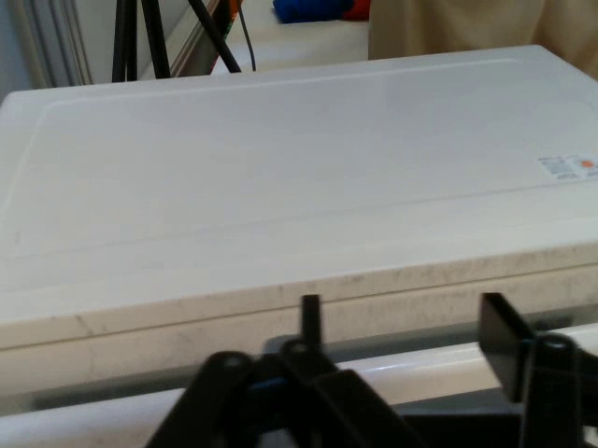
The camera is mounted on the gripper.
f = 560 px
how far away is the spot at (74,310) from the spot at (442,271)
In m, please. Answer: 0.194
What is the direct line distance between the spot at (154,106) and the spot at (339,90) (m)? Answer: 0.166
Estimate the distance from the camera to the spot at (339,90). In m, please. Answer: 0.519
